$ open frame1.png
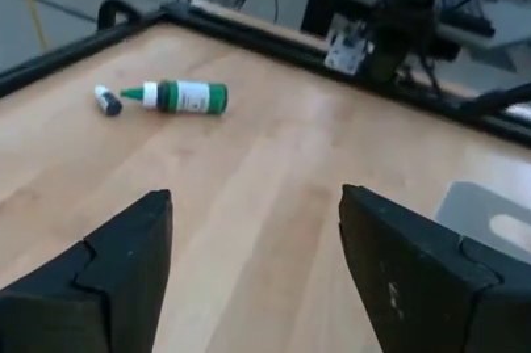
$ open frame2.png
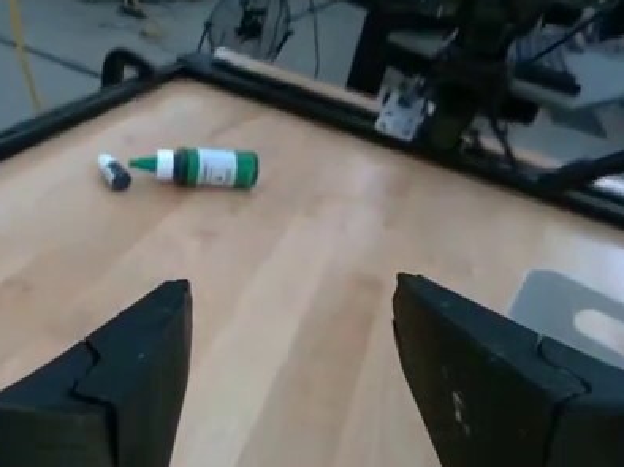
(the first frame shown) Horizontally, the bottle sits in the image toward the left.
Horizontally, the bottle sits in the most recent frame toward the left.
